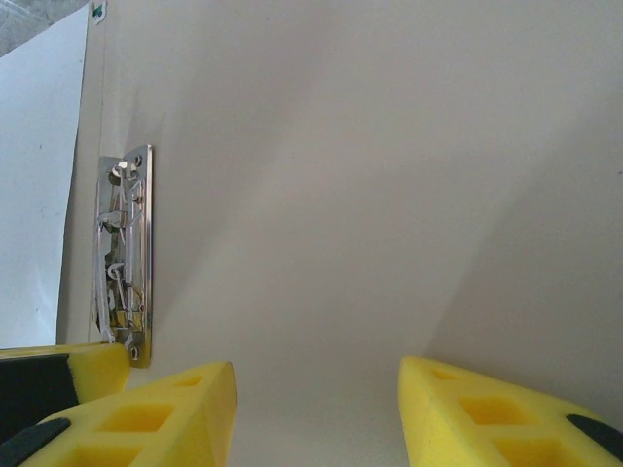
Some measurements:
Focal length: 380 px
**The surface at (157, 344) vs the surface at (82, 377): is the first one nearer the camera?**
No

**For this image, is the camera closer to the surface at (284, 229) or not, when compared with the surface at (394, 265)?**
No

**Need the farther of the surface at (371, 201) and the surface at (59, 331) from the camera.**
It would be the surface at (59, 331).

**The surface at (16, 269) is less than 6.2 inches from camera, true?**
No

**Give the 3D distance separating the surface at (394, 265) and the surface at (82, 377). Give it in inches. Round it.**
Close to 4 inches.

